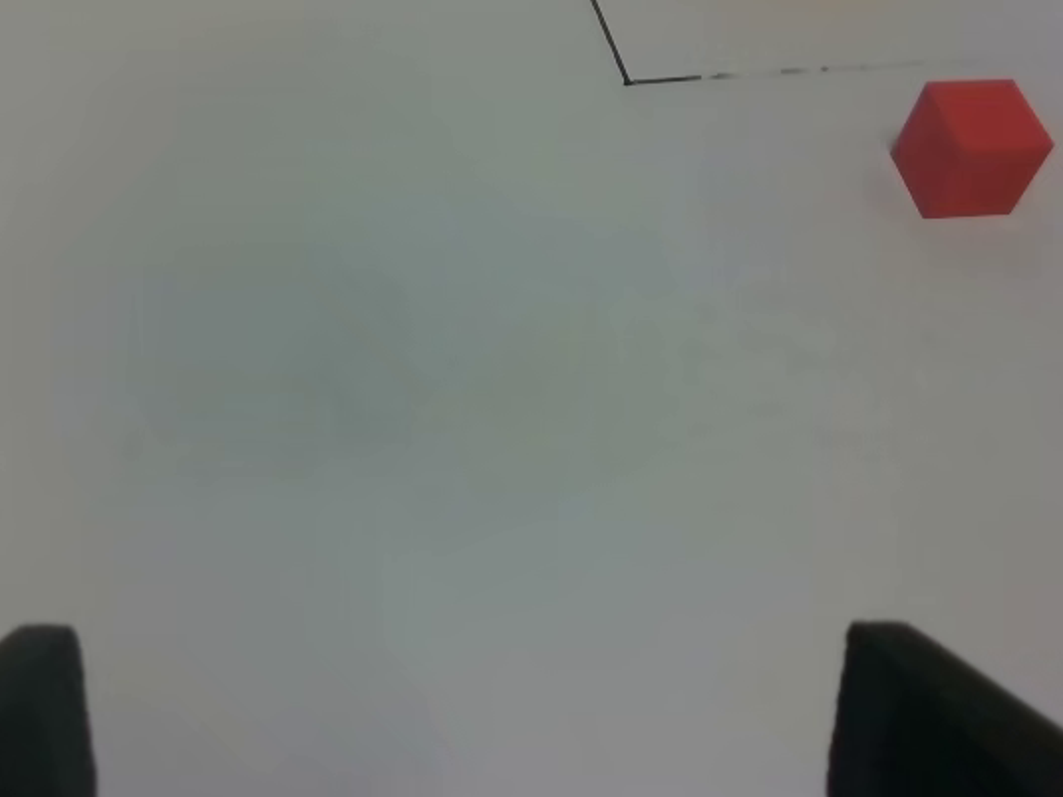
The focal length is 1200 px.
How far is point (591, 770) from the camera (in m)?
0.36
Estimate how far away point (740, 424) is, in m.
0.43
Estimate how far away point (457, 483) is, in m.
0.41
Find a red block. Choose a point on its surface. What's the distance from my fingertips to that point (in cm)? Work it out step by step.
Where the fingertips would meet: at (475, 663), depth ≈ 12.4 cm
Red block: at (972, 148), depth ≈ 47.2 cm
Forward = object depth - fingertip depth = 47.2 - 12.4 = 34.8 cm
Right of the fingertips ≈ 20.3 cm
Down from the fingertips ≈ -11.6 cm
Straight-line distance = sqrt(forward^2 + right^2 + down^2) = sqrt(34.8^2 + 20.3^2 + (-11.6)^2) = 41.9 cm
